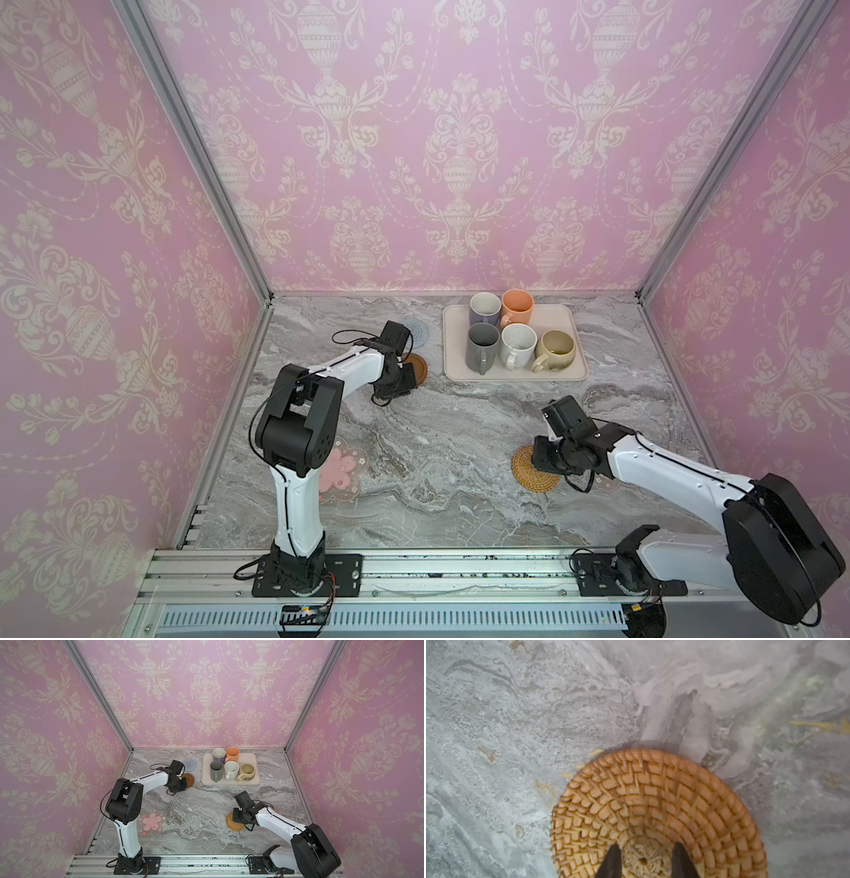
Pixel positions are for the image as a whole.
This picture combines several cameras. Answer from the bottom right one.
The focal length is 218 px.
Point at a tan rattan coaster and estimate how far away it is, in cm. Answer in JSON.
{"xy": [702, 811], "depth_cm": 9.4}
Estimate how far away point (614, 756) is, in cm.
10.0
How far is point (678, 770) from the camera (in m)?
0.094
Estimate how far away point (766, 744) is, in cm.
8.8
